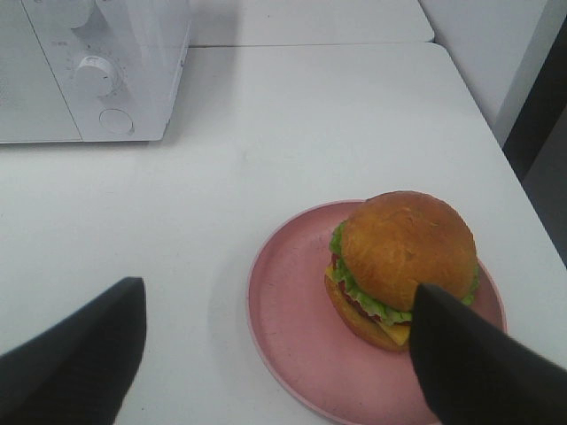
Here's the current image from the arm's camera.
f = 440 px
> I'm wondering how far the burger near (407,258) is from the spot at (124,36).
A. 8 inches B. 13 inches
B. 13 inches
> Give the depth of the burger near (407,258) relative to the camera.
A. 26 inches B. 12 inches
B. 12 inches
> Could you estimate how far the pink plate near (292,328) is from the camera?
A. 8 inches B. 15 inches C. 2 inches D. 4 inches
B. 15 inches
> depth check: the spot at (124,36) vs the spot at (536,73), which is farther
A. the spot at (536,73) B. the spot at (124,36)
A. the spot at (536,73)
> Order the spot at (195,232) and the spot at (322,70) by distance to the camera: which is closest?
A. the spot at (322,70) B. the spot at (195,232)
B. the spot at (195,232)
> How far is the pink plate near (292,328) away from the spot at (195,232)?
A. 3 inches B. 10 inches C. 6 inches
C. 6 inches
